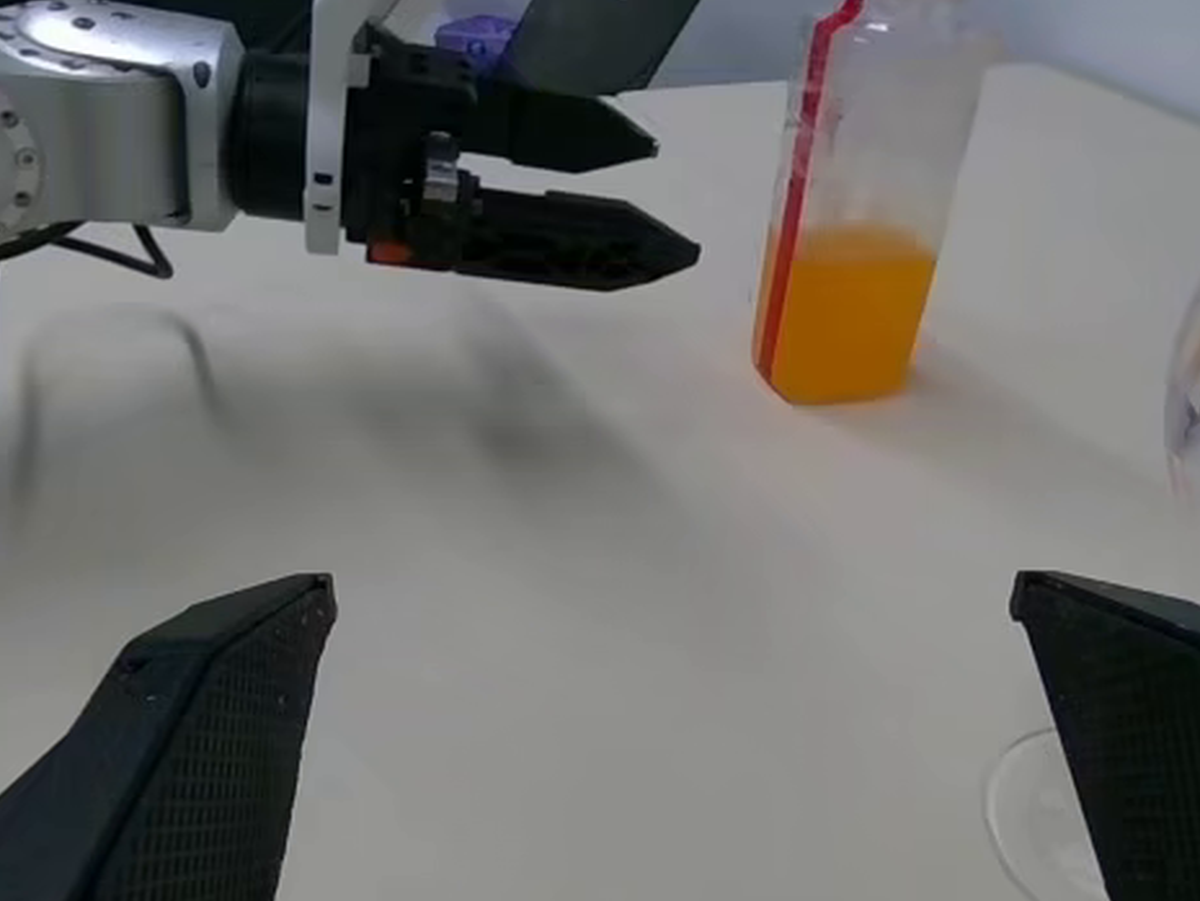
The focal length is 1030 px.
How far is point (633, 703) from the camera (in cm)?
26.7
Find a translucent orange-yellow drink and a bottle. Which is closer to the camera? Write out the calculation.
Translucent orange-yellow drink: at (834, 334), depth ≈ 37.9 cm
Bottle: at (886, 83), depth ≈ 33.0 cm
Comparison: 33.0 < 37.9
Answer: bottle
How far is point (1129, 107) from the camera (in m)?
0.76
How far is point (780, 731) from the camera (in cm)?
26.1
